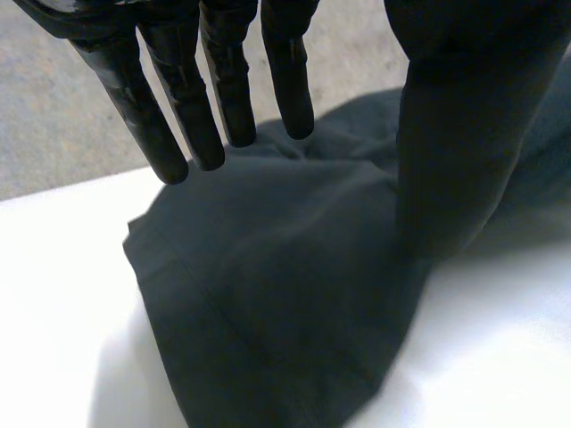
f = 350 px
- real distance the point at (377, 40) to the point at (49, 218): 0.751 m
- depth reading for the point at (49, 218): 0.509 m
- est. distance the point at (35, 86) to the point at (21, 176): 0.153 m
